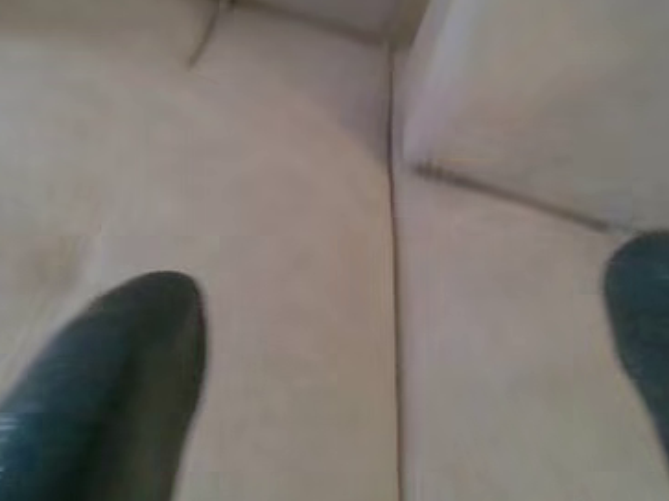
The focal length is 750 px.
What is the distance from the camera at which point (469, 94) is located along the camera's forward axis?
33.93 inches

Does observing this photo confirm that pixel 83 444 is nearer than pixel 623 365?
Yes

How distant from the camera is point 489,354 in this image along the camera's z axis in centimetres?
71.4

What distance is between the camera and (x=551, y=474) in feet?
2.006

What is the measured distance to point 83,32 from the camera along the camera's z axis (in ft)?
2.898

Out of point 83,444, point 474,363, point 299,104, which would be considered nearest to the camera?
point 83,444

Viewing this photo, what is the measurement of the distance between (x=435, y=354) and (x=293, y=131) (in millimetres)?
330

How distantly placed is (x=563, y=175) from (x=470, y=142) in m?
0.120

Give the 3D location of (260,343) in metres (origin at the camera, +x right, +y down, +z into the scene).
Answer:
(-0.058, 0.074, 0.608)

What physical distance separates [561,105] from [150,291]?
0.843m

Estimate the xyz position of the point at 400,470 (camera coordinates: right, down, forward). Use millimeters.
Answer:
(51, 167, 582)

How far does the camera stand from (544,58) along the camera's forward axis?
85.0 cm

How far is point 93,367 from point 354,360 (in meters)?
0.576

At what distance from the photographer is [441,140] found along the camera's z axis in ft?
2.900

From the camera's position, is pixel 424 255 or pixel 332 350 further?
pixel 424 255

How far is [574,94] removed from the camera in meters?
0.863

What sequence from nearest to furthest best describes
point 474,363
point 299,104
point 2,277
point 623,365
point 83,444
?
1. point 83,444
2. point 623,365
3. point 2,277
4. point 474,363
5. point 299,104

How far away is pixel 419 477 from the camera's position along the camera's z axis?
581mm

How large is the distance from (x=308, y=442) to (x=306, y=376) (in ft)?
0.205

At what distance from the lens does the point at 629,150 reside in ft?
2.906

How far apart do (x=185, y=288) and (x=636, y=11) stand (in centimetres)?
87.1

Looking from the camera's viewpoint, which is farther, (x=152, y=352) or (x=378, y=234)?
(x=378, y=234)

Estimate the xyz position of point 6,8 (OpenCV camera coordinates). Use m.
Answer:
(-0.384, -0.283, 0.867)
